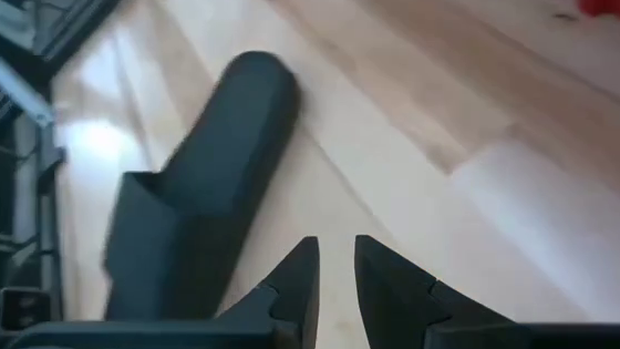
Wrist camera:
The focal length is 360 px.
Query: Point (x=43, y=305): more than 26in from the lens or not? Answer yes or no.
Result: no
Query: Is there a slide in this image? Answer yes or no.
Result: yes
Query: What's the camera's distance to point (x=237, y=195) in inches? Tell me briefly.
Result: Maybe 9.1in.
